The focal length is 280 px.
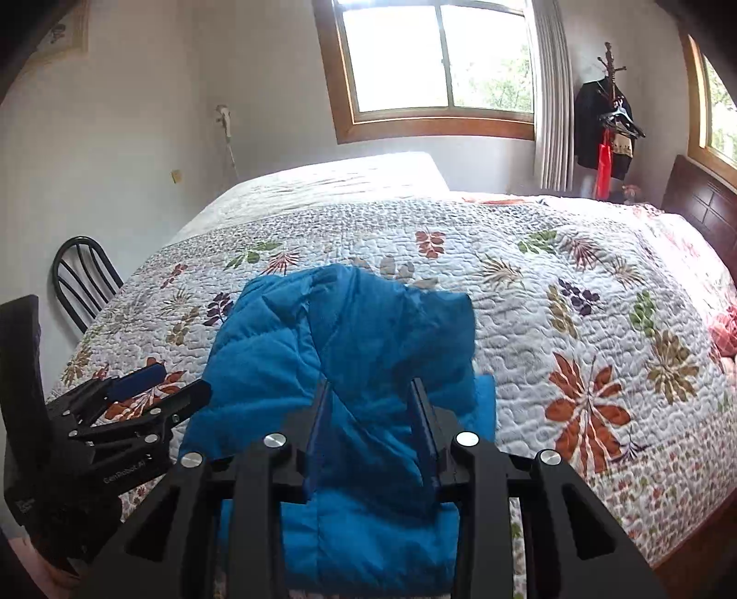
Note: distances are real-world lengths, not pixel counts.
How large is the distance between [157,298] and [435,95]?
206.7 centimetres

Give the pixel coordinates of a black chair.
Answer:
[83, 277]

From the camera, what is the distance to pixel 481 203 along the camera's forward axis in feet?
2.123

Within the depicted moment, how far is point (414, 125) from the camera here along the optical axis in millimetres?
1635

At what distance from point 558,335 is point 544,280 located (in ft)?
0.351

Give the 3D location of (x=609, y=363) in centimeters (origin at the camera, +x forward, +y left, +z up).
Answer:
(27.8, -33.0, -6.7)

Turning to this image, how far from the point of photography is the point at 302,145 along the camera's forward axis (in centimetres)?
172.8

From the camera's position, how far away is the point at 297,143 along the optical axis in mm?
1711

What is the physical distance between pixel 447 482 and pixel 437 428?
2.2cm

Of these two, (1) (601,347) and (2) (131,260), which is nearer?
(1) (601,347)

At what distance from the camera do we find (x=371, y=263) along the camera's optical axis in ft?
1.512

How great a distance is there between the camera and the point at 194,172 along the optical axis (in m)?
1.533

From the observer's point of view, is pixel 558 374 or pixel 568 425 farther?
pixel 558 374

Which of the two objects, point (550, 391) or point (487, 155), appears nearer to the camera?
point (550, 391)

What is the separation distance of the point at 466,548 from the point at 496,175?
223.9 cm

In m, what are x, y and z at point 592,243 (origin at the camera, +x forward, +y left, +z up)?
(0.417, -0.444, 0.140)

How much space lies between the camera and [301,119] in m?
1.591

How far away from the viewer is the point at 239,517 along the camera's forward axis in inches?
1.77
